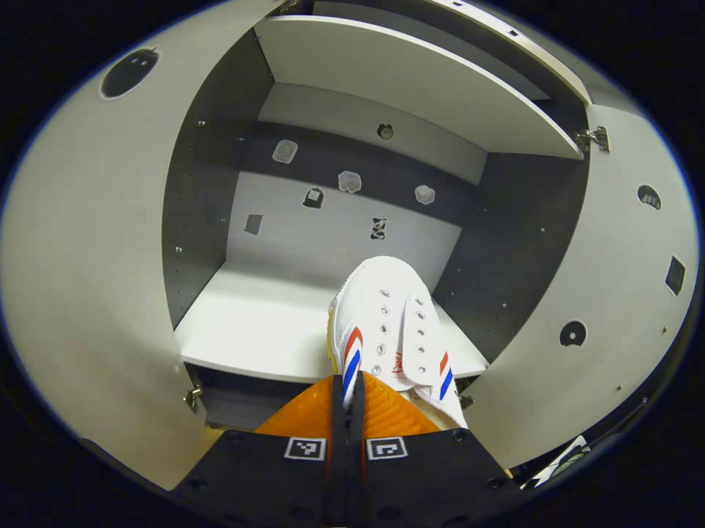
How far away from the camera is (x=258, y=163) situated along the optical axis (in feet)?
1.538

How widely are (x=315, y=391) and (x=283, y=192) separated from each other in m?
0.510

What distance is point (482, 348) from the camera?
0.414m

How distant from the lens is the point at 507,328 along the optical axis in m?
0.365

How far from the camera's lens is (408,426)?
7.1cm

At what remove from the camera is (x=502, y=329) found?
0.375 metres

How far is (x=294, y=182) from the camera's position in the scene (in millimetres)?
507

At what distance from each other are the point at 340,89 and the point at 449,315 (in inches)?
27.25

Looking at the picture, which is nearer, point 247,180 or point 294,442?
point 294,442

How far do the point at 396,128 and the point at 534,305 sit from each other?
0.539 meters

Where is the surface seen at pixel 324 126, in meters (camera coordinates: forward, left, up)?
(0.460, 0.062, 0.366)

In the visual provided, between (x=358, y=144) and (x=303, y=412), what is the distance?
0.573 metres

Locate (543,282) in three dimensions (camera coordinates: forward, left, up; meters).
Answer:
(0.309, -0.335, -0.035)

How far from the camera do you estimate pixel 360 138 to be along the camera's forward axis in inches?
19.36

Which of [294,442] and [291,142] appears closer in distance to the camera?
[294,442]

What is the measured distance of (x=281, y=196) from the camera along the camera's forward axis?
51.7 cm

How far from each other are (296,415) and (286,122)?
589mm

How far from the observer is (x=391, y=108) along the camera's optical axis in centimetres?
46.1

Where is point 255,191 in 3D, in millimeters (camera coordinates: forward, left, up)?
(498, 229, 195)

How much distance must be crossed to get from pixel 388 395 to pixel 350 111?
1.981 ft

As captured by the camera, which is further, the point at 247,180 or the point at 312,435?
the point at 247,180
